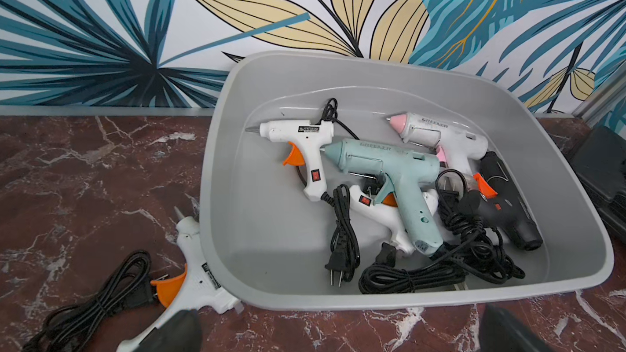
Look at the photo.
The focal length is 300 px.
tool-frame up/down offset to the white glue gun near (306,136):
Down 7.6 cm.
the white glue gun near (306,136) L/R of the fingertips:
Left.
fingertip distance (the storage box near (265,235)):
27.2 cm.
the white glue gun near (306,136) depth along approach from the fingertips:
30.6 cm.
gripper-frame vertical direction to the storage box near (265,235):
Down.
